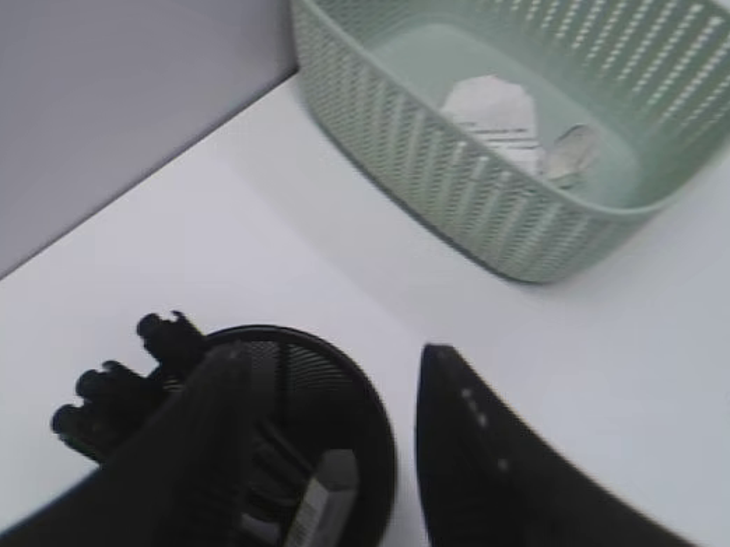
Please report the distance between the lens and the pen holder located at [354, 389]. Reply in plain English.
Somewhere near 20.8 cm.
What distance separates the eraser from the camera? Reply in plain English.
I'd say 19.0 cm.
Find the left/right offset of the eraser relative to the tips of the gripper. Reply in plain English.
Roughly 0.3 cm left for the eraser.
Where does the pen holder sit laterally compared with the fingertips? Reply in plain English.
Just about 0.7 cm right.
